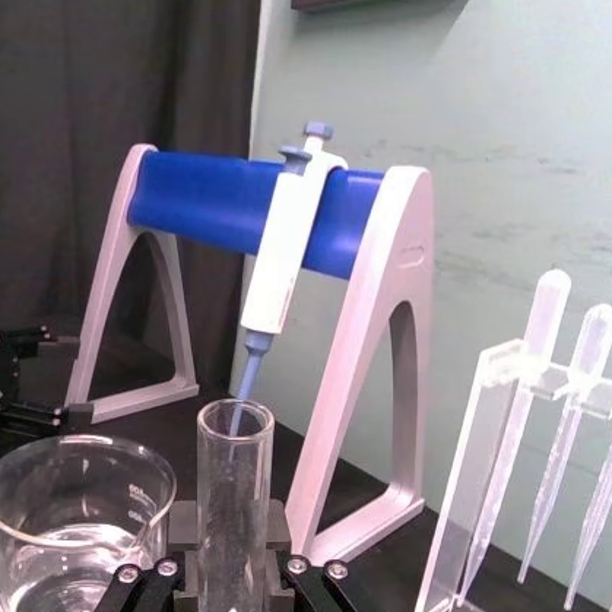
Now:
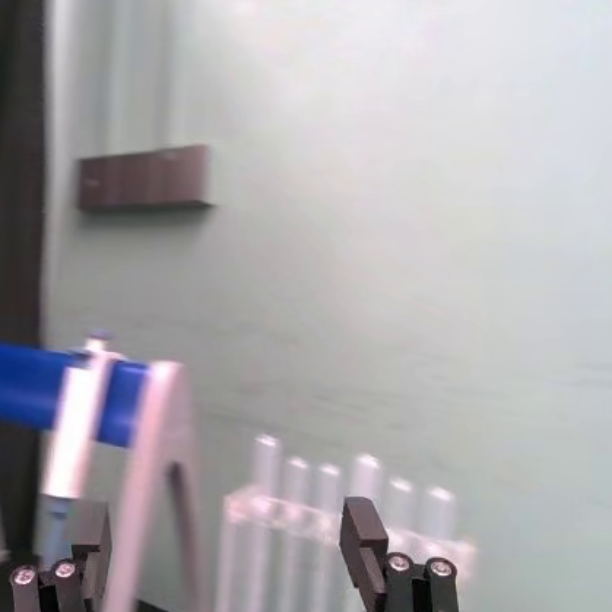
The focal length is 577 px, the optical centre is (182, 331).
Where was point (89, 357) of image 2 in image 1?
[304, 159]
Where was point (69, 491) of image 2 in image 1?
[268, 325]
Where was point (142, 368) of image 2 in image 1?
[370, 177]
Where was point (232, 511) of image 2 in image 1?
[492, 372]
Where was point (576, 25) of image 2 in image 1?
out of view
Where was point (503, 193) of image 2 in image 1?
out of view
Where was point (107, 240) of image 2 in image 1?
[328, 47]
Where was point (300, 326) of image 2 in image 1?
[587, 149]
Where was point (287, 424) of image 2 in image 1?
hidden
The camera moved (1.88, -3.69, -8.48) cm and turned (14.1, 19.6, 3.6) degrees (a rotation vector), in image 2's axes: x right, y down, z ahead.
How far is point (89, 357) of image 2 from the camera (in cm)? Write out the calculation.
Match in image 1: (304, 159)
Lens distortion: small
With the camera's turn undone = (304, 159) rotated by (-14.1, -19.6, -3.6) degrees = (97, 307)
Parallax in y = 307 − 357 = -50 px
Pixels from centre = 307 − 331 = -24 px
Depth = (focal length × move down − pixels from centre × move ahead) ÷ parallax = (577 × (-3.69) − (-24) × (-8.48)) ÷ (-50) = (-2129.13 − 203.52) ÷ (-50) = -2332.65 ÷ (-50) = 46.7 cm
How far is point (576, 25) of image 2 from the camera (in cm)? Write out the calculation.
Match in image 1: out of view, so can't triangulate
Estimated depth ≈ 62.3 cm
